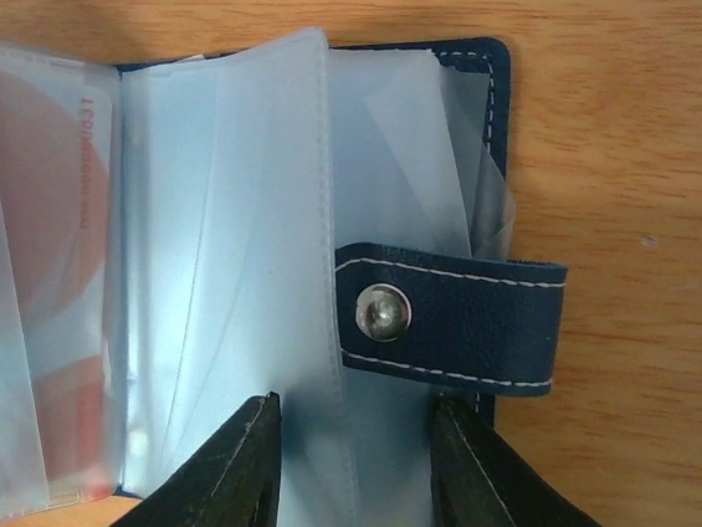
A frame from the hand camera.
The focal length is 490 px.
Input: How far does point 442,251 lie from the point of view of this shot? Answer in m. Leave out the unit.
Output: 0.089
Input: Estimate the camera's range to point 666,380. Answer in m. Leave out the unit.
Output: 0.089
Input: Give me the range from the camera to point 603,373. Answer in m. Leave out the unit.
Output: 0.091
Input: I want to know how far point 224,51 is from the camera. Answer in m. Leave out the unit.
Output: 0.105
